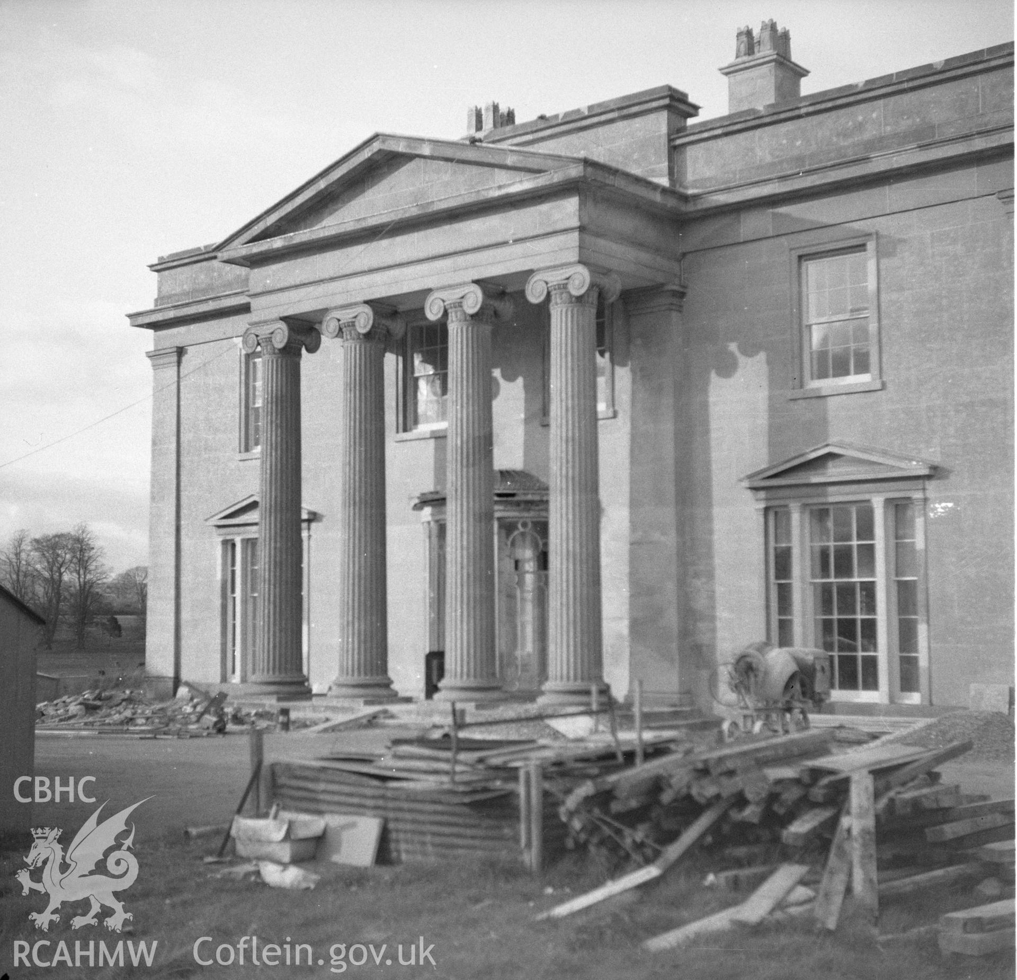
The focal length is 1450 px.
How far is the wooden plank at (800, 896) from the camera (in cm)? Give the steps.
Edges: (784, 909), (807, 886)
True size ≈ 23.8 cm
Size in pixels = √((807 − 784)² + (909 − 886)²) = 33 px
Distance = focal length × true size ÷ size in pixels = 1450 × 23.8 ÷ 33 = 1045.8 cm
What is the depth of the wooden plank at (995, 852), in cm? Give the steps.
Edges: (976, 852), (1014, 852)
True size ≈ 29.6 cm
Size in pixels = 1014 − 976 = 38 px
Distance = focal length × true size ÷ size in pixels = 1450 × 29.6 ÷ 38 = 1129.5 cm
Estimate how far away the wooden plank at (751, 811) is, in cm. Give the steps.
Edges: (732, 813), (764, 813)
True size ≈ 23.8 cm
Size in pixels = 764 − 732 = 32 px
Distance = focal length × true size ÷ size in pixels = 1450 × 23.8 ÷ 32 = 1078.4 cm
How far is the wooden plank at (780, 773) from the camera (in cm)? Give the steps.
Edges: (762, 773), (799, 768)
True size ≈ 28.0 cm
Size in pixels = √((799 − 762)² + (773 − 768)²) = 37 px
Distance = focal length × true size ÷ size in pixels = 1450 × 28.0 ÷ 37 = 1097.3 cm
